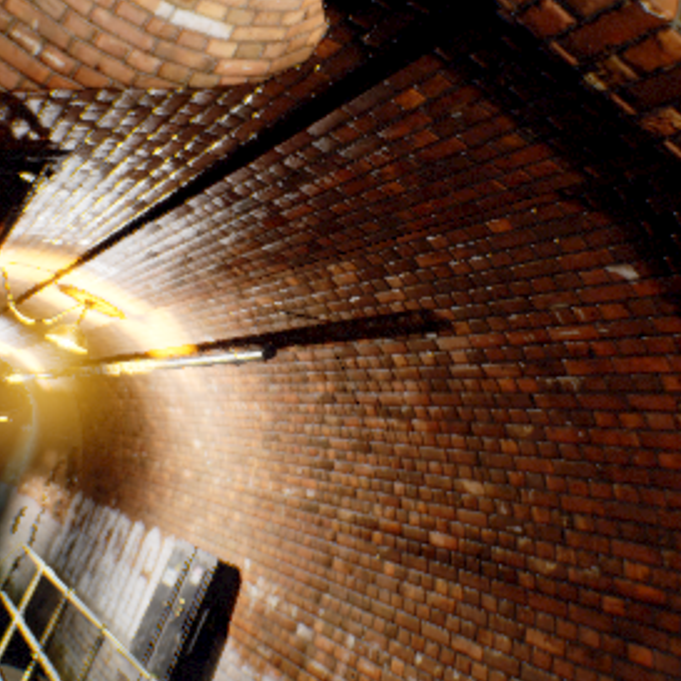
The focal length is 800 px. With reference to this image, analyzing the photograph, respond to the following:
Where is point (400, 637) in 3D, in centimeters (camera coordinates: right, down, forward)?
(41, 193, 552)

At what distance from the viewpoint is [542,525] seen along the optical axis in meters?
4.48

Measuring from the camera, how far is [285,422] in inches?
282

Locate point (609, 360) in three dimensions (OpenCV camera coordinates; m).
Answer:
(1.27, 0.08, 3.72)

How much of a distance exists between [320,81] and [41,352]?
12831 millimetres

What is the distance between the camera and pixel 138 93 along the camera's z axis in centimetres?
342

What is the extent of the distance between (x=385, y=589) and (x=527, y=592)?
1.45 metres

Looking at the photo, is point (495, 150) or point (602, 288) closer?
point (495, 150)

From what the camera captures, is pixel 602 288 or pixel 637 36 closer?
pixel 637 36

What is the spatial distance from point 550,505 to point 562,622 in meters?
0.59

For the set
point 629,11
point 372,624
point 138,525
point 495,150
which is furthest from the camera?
point 138,525

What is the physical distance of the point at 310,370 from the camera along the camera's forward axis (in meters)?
6.35

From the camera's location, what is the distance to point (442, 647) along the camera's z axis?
5134 mm

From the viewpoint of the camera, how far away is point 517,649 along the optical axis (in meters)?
4.59

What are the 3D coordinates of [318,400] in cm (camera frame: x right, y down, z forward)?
(-16, 44, 647)

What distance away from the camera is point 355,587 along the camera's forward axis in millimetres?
6133

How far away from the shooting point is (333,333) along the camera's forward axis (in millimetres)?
5714

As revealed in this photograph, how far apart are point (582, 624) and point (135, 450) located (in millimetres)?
8491

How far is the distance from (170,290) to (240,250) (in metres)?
1.83

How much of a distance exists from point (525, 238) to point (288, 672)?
4368 mm

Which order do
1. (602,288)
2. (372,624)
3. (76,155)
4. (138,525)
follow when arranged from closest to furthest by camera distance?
(602,288) < (76,155) < (372,624) < (138,525)

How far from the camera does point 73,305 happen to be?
29.8 feet

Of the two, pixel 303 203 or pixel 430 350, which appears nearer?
pixel 303 203
